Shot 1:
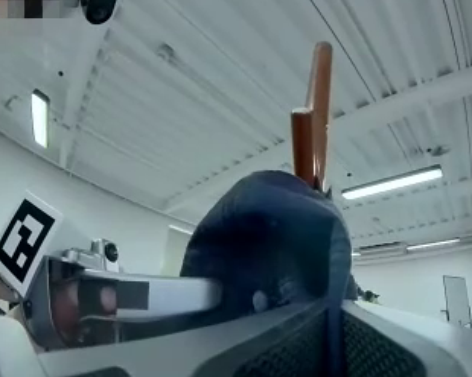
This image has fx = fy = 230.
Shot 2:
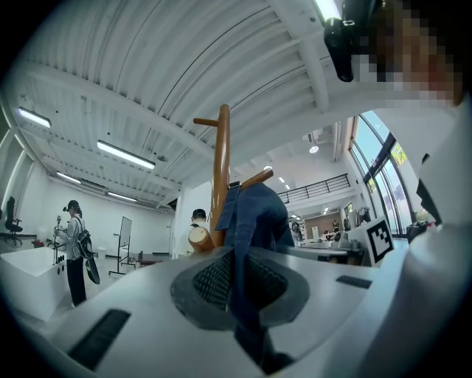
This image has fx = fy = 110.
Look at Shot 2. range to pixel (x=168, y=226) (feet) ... 18
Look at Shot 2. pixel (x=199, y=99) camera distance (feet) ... 4
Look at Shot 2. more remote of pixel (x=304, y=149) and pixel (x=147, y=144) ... pixel (x=304, y=149)
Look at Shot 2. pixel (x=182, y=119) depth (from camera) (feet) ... 5
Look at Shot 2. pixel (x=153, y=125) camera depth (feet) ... 4
